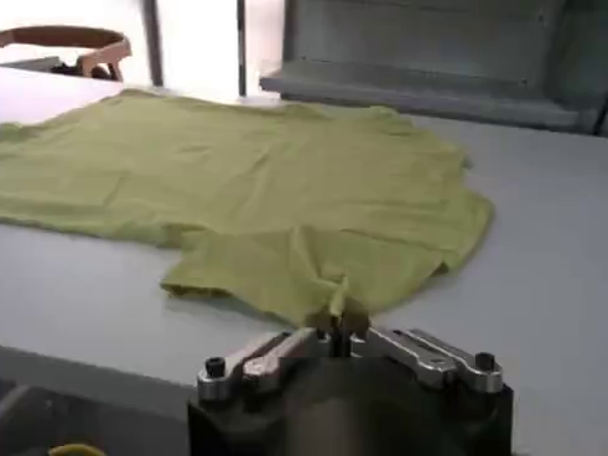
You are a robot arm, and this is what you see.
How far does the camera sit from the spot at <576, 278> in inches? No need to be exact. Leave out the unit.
12
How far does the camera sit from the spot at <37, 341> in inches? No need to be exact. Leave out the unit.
9
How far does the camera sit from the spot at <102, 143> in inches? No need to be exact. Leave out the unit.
20
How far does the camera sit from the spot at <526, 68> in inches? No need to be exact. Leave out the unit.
55
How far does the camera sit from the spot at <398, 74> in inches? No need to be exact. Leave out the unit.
54
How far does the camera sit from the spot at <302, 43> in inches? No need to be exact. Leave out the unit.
61
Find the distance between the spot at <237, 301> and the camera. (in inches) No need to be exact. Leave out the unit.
10
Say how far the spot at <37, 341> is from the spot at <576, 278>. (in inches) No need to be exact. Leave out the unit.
14
